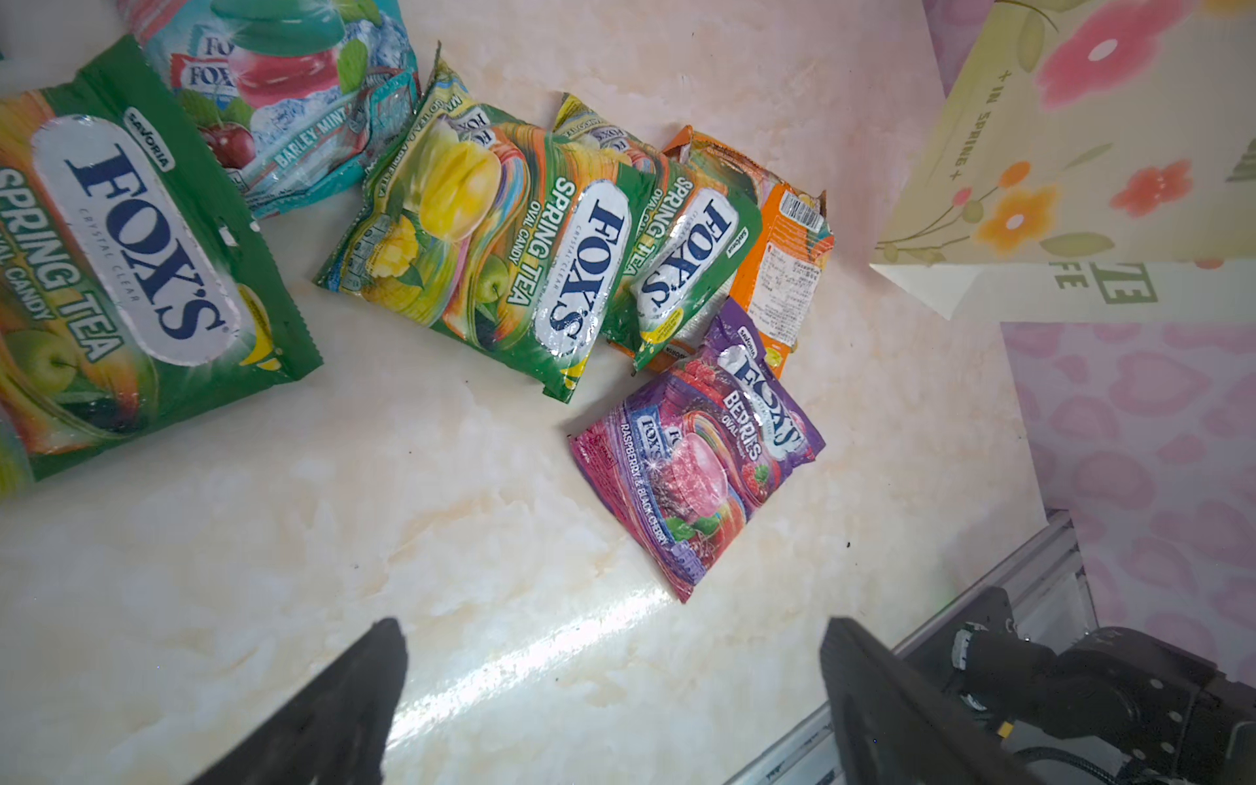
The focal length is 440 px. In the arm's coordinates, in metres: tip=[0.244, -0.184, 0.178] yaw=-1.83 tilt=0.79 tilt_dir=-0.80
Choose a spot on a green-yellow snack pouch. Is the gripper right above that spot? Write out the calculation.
Green-yellow snack pouch: pixel (486, 243)
Where the gripper would land: (462, 547)
Error right in the image ~ -0.005 m (measured in the arm's xy plane; from this camera angle, the point appears right of the landing spot)
Error up in the image ~ 0.147 m
Image right, in the arm's axes = (cos(yaw), sin(yaw)) = (cos(-1.83), sin(-1.83)) = (-0.256, -0.967)
Image up, in the arm's axes = (-sin(yaw), cos(yaw)) = (0.967, -0.256)
Move = error right * image right + error up * image up = -0.005 * (-0.256, -0.967) + 0.147 * (0.967, -0.256) = (0.143, -0.033) m
Goal = tip + move = (0.244, -0.184) + (0.143, -0.033) = (0.387, -0.217) m
Length of the move = sqrt(0.143**2 + (-0.033)**2) = 0.147 m
Lined up (within 0.02 m)? 0.147 >= 0.02, so no
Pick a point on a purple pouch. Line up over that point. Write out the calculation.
Purple pouch: pixel (700, 445)
Where the gripper would land: (462, 547)
Error right in the image ~ 0.130 m
Error up in the image ~ 0.053 m
Image right, in the arm's axes = (cos(yaw), sin(yaw)) = (cos(-1.83), sin(-1.83)) = (-0.256, -0.967)
Image up, in the arm's axes = (-sin(yaw), cos(yaw)) = (0.967, -0.256)
Move = error right * image right + error up * image up = 0.130 * (-0.256, -0.967) + 0.053 * (0.967, -0.256) = (0.018, -0.139) m
Goal = tip + move = (0.244, -0.184) + (0.018, -0.139) = (0.262, -0.323) m
Length of the move = sqrt(0.018**2 + (-0.139)**2) = 0.140 m
Lined up to begin with (within 0.02 m)? 0.140 >= 0.02, so no
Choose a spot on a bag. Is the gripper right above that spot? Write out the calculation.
Bag: pixel (150, 320)
Where the gripper would land: (462, 547)
Error right in the image ~ -0.134 m
Error up in the image ~ 0.096 m
Image right, in the arm's axes = (cos(yaw), sin(yaw)) = (cos(-1.83), sin(-1.83)) = (-0.256, -0.967)
Image up, in the arm's axes = (-sin(yaw), cos(yaw)) = (0.967, -0.256)
Move = error right * image right + error up * image up = -0.134 * (-0.256, -0.967) + 0.096 * (0.967, -0.256) = (0.127, 0.105) m
Goal = tip + move = (0.244, -0.184) + (0.127, 0.105) = (0.371, -0.079) m
Length of the move = sqrt(0.127**2 + 0.105**2) = 0.165 m
Lined up (within 0.02 m)? 0.165 >= 0.02, so no
